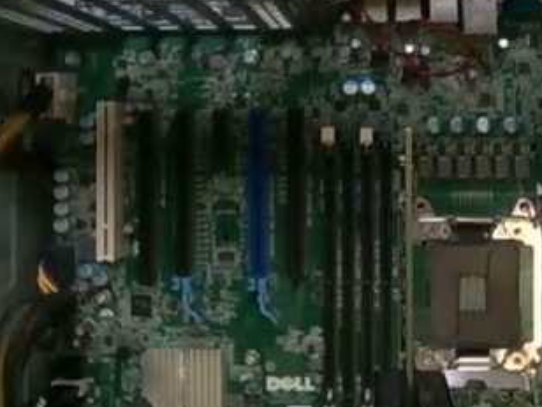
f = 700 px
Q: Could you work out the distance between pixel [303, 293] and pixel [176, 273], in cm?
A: 7.1 centimetres
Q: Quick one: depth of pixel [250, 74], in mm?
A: 386 millimetres
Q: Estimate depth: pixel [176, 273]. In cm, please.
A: 39.7 centimetres
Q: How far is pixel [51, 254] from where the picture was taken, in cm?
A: 39.2 centimetres
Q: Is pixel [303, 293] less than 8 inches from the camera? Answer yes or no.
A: No
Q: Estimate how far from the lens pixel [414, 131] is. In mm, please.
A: 373 millimetres
